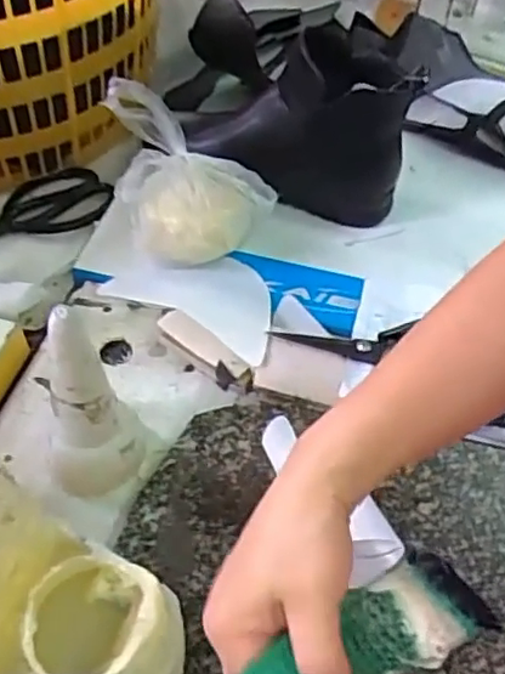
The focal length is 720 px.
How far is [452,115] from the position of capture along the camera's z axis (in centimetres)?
72.0

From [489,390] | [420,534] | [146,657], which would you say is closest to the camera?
[489,390]

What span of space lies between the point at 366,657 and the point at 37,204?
1.803ft

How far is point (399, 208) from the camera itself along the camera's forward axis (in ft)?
2.245

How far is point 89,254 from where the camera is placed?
642mm

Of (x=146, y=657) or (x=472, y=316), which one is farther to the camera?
(x=146, y=657)

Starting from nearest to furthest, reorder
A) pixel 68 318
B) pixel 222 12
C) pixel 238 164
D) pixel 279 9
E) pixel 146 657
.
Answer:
pixel 146 657
pixel 68 318
pixel 238 164
pixel 222 12
pixel 279 9

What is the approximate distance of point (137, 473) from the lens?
1.666 ft

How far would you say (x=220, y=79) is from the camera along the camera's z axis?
78.3cm

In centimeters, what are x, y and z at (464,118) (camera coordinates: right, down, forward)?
(21.3, -21.9, 71.4)

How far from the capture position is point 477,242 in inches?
25.90

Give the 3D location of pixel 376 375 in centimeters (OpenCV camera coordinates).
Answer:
(5.7, 1.8, 32.5)

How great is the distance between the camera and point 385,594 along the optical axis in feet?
1.010

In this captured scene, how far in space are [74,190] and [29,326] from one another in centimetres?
16.8

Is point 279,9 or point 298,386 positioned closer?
point 298,386

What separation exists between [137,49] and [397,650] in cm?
62.7

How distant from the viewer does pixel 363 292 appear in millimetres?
612

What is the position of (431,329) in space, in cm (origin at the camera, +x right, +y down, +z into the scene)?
(8.3, -0.3, 32.9)

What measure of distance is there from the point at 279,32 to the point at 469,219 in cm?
33.8

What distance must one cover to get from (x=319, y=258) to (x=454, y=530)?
0.278 meters

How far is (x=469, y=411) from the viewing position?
1.062 feet

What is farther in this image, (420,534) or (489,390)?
(420,534)

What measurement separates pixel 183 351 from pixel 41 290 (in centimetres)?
15.1
